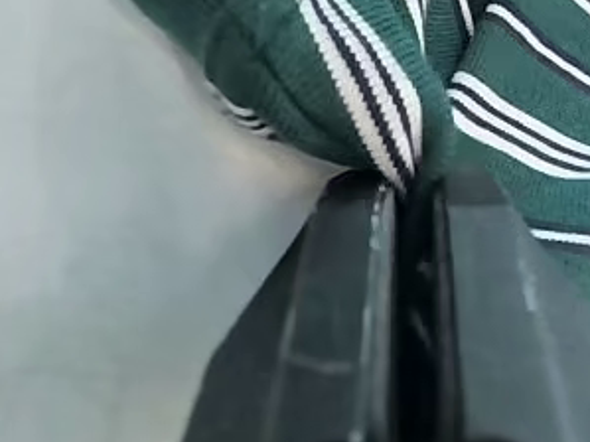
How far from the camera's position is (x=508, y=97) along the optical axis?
111mm

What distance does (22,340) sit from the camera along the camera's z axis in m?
0.10

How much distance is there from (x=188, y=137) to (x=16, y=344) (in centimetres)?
3.8

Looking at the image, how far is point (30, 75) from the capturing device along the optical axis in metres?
0.10

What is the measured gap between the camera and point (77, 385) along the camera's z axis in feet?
0.32

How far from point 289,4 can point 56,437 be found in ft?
0.23

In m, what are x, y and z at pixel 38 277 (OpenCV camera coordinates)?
(-0.037, 0.008, 0.098)

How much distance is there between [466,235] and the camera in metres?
0.07

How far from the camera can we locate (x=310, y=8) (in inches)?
3.48

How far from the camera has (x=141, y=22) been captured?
0.333ft

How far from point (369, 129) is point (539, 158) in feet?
0.14

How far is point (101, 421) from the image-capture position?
99mm

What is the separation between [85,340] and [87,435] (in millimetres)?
14

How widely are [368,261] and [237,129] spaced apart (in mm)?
42

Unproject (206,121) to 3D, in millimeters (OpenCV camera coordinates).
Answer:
(-14, -16, 101)

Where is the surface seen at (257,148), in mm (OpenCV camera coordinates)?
(-6, -12, 101)

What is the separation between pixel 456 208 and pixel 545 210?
0.05m

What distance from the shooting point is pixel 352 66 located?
87mm
